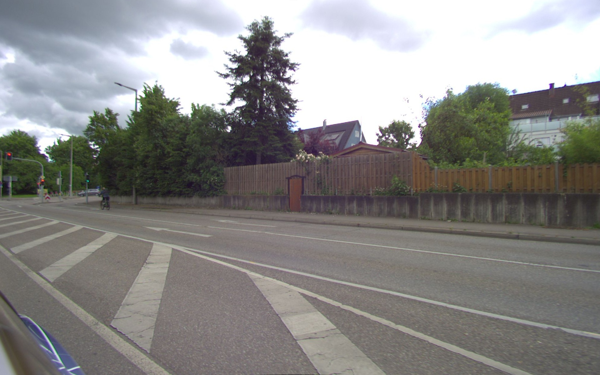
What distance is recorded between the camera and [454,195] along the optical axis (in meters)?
11.9

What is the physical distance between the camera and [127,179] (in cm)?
3221

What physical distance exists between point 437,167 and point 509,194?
2.72 meters

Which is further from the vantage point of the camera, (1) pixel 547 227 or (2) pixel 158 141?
(2) pixel 158 141

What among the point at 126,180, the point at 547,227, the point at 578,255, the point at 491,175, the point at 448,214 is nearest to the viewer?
the point at 578,255

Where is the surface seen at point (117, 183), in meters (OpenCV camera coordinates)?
(-18.25, -0.28, 32.05)

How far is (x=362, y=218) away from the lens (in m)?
13.8

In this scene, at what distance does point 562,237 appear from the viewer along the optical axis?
7774 mm

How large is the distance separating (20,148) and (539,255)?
4101 inches

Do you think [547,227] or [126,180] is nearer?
[547,227]

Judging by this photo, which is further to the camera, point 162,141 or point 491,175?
point 162,141

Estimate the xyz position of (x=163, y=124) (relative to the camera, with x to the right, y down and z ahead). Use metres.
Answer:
(-11.05, -5.01, 26.12)

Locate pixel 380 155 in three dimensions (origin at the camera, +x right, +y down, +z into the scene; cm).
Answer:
(422, -150, 1543)

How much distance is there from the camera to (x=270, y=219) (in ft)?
47.4

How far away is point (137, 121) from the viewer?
28.2 meters

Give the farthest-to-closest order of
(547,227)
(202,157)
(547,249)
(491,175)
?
(202,157)
(491,175)
(547,227)
(547,249)

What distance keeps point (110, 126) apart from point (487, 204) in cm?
3946

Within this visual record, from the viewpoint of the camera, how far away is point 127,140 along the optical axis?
28686 mm

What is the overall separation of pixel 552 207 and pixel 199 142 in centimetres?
2001

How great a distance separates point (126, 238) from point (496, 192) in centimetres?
1286

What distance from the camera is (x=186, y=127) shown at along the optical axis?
23.6 meters

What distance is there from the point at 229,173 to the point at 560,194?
1733cm

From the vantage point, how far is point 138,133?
2806 cm
